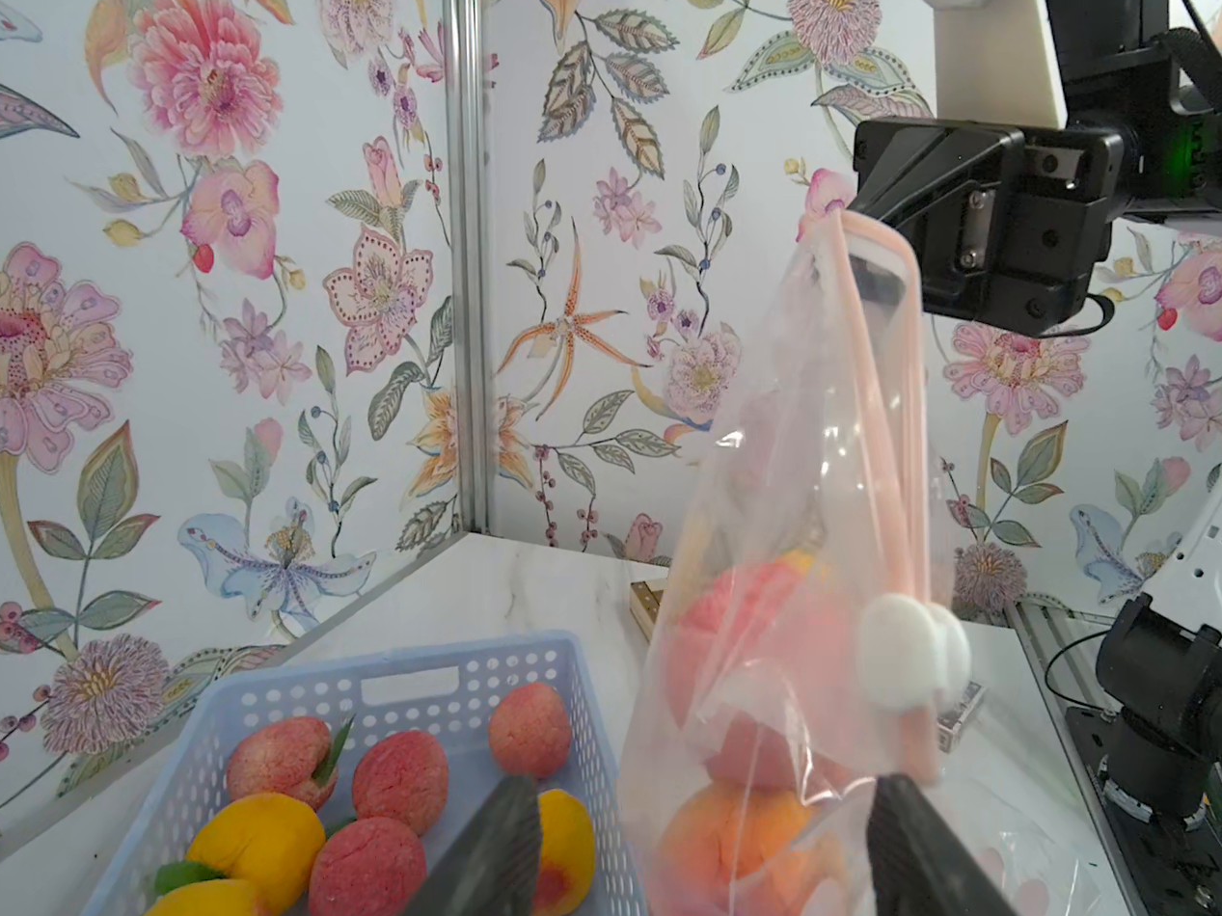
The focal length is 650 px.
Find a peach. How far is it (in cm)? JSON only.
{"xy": [401, 778], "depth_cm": 41.0}
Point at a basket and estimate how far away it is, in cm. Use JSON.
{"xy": [434, 689], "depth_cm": 48.6}
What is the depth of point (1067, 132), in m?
0.235
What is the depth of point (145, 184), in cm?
49.8
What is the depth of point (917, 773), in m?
0.114
